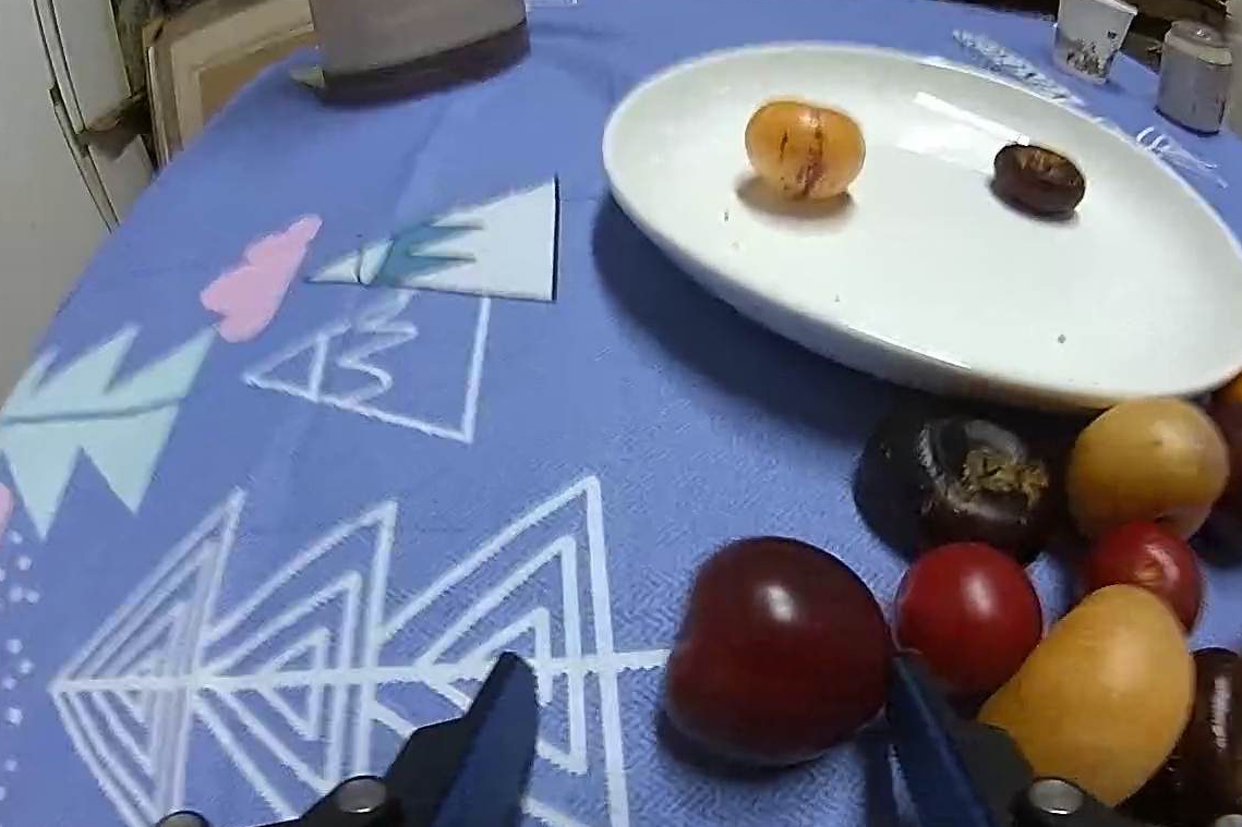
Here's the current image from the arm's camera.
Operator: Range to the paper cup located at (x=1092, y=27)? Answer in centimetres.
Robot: 39.4 centimetres
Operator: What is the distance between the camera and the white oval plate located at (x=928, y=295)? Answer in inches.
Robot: 7.9 inches
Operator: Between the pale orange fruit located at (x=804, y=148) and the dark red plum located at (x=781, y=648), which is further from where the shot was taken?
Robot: The pale orange fruit
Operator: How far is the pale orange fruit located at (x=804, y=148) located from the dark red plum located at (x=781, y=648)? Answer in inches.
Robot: 6.9 inches
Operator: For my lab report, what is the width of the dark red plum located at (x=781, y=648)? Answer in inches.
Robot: 1.5 inches
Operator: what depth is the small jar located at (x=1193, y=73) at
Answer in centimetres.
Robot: 36.0 centimetres
